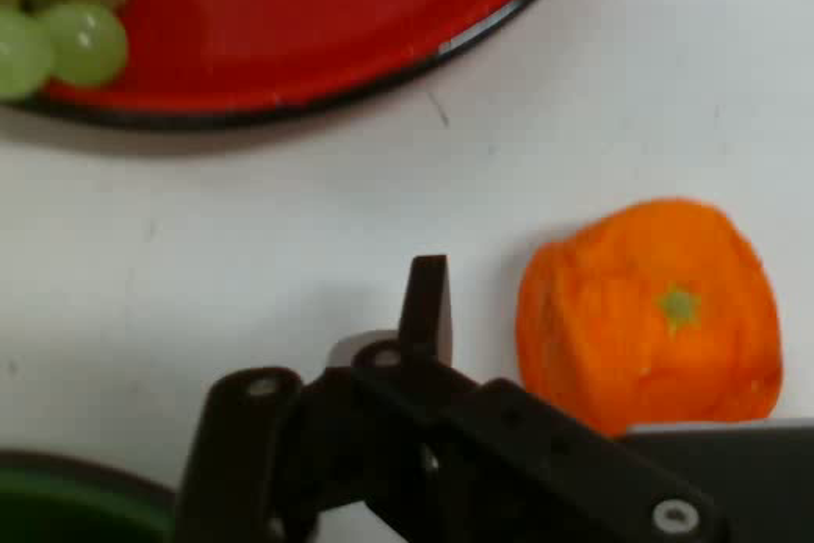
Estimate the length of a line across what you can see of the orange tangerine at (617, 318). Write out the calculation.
Real size ≈ 5.6 cm
Endpoints: (516, 329), (776, 302)
Apparent size = √((776 - 516)² + (329 - 302)²) = 261 px
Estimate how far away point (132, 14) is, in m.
0.237
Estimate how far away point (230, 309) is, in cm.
21.9
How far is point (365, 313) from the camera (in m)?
0.220
